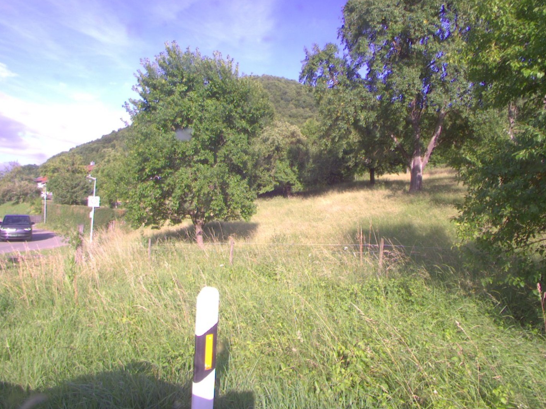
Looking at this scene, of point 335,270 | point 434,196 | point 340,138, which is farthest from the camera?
point 340,138

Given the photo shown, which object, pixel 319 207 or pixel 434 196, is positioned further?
pixel 319 207

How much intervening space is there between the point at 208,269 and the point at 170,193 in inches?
277

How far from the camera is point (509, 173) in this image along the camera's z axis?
458 centimetres

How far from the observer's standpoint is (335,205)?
24.9 metres

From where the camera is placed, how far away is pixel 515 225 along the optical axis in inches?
199

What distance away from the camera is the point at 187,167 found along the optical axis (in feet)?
47.1

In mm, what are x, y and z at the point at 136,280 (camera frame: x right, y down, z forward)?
(-2693, 1452, 7513)

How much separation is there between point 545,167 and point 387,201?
18.7 meters

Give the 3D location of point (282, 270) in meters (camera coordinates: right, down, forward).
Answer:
(0.17, 1.21, 7.19)

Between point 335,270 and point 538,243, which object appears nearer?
point 538,243

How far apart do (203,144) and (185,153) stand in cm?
274

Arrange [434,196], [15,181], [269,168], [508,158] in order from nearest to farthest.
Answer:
[508,158] → [434,196] → [269,168] → [15,181]

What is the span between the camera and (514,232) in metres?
4.73

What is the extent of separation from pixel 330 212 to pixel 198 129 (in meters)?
13.1

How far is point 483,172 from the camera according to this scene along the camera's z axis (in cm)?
595

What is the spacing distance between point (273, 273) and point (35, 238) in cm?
2881

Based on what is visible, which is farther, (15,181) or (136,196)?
(15,181)

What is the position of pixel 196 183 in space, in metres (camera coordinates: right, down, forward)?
(-2.59, -0.69, 12.82)

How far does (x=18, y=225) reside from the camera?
1083 inches

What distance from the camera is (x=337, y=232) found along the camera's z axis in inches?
638

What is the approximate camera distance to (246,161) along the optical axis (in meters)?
13.7

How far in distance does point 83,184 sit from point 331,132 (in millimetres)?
43514
